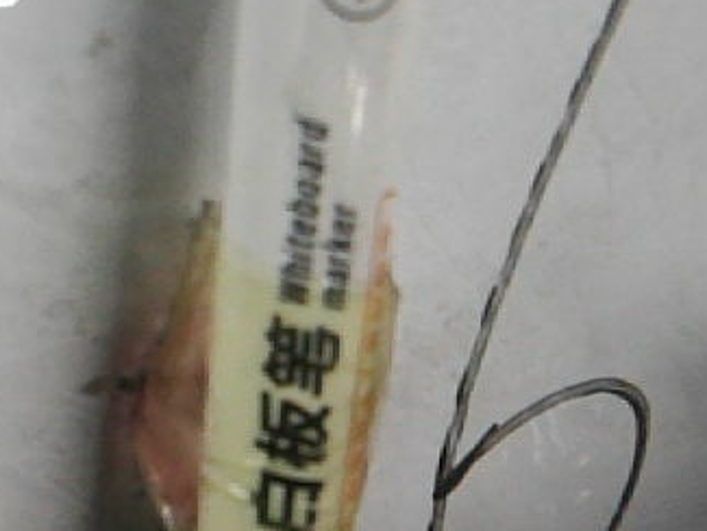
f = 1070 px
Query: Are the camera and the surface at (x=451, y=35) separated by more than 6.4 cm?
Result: Yep.
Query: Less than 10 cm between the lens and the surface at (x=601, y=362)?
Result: Nope.
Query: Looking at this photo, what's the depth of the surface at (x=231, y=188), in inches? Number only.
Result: 3.3
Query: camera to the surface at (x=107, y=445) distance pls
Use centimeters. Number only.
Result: 11.5
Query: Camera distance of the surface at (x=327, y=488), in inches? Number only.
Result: 3.4
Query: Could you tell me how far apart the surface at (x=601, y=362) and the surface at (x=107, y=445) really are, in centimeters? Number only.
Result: 7.9
